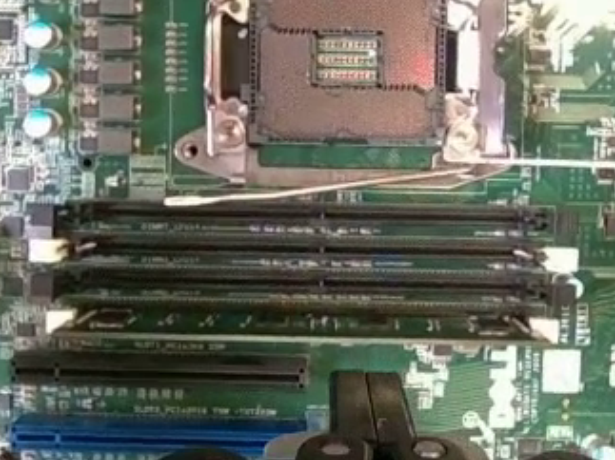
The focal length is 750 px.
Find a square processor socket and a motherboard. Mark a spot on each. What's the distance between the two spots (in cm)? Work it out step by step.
Square processor socket: pixel (345, 46), depth ≈ 22.5 cm
Motherboard: pixel (362, 116), depth ≈ 22.6 cm
Gap across the image ≈ 2.2 cm
Depth gap = 22.6 - 22.5 = 0.1 cm
Distance = √(gap across the image² + depth gap²) = √(2.2² + 0.1²) = 2.2 cm
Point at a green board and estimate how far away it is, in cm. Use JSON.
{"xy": [596, 392], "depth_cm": 23.0}
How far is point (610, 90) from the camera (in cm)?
22.5
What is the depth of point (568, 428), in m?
0.23
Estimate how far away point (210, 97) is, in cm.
22.3
